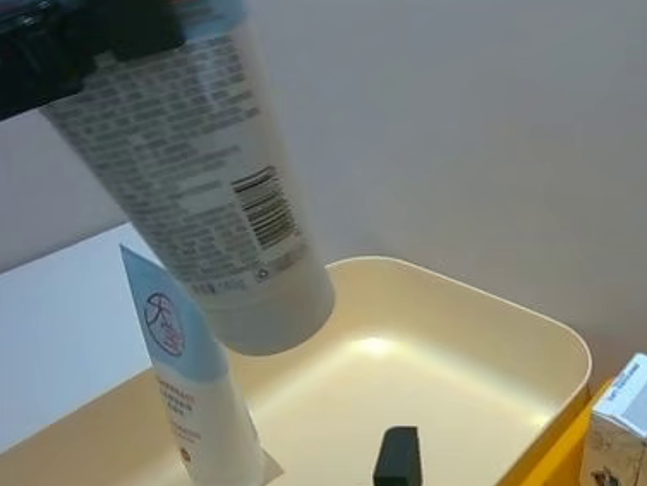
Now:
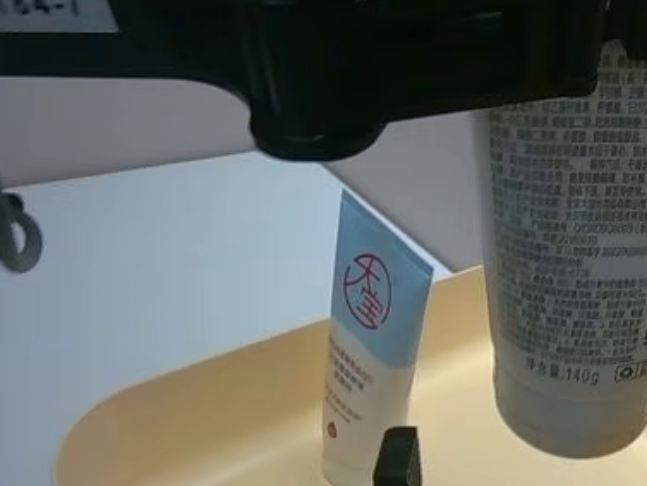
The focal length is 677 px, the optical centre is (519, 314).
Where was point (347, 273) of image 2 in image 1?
[146, 315]
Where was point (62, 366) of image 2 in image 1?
out of view
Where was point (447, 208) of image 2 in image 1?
hidden
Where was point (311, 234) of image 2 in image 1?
hidden
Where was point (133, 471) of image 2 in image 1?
out of view
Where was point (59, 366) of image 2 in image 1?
out of view
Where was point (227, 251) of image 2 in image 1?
[88, 329]
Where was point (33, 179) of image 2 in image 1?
out of view
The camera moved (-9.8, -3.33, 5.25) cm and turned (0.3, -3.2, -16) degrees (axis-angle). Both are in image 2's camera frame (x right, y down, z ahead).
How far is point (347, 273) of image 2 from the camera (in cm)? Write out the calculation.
Match in image 1: (146, 315)
Lens distortion: small
Without the rotation = (146, 315) rotated by (-0.3, 3.2, 16) degrees = (207, 224)
Disparity in x = 207 - 347 = -140 px
Pixels from centre = 207 - 519 = -312 px
Depth = (focal length * move right - pixels from centre * move ahead) / disparity = (677 * (-9.8) - (-312) * 5.25) / (-140) = (-6634.6 - (-1638)) / (-140) = -4996.6 / (-140) = 35.7 cm
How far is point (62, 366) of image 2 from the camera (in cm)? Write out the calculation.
Match in image 1: out of view, so can't triangulate
Depth by eye ~ 45.3 cm
